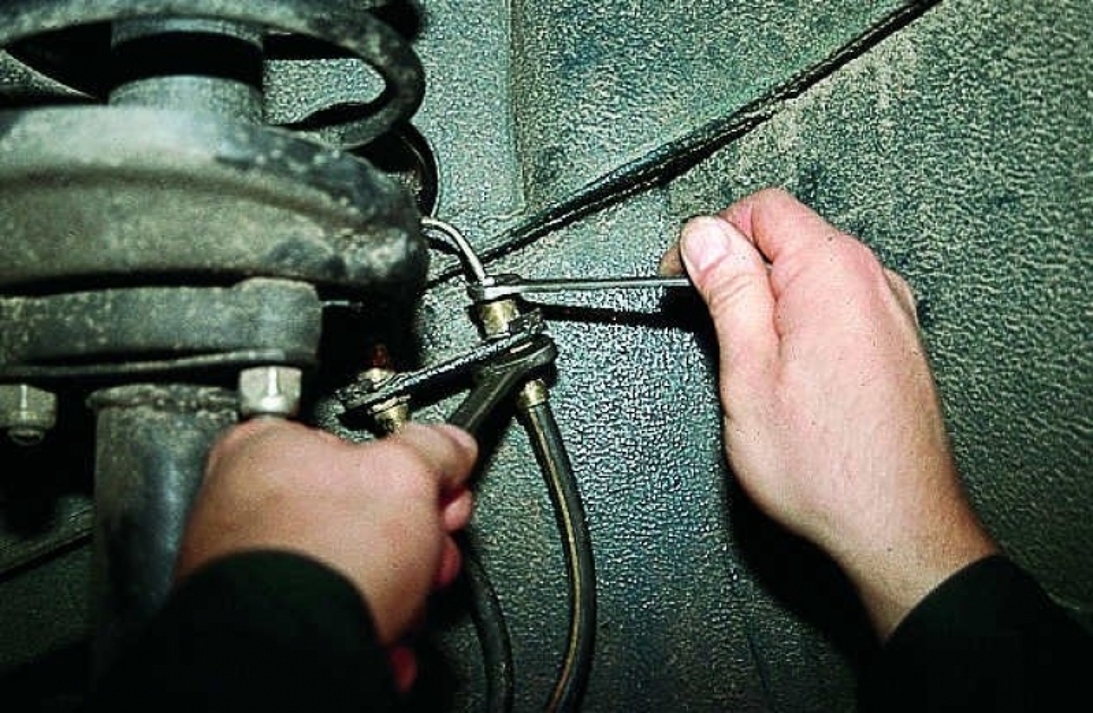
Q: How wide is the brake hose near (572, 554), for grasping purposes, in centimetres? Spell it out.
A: one centimetre
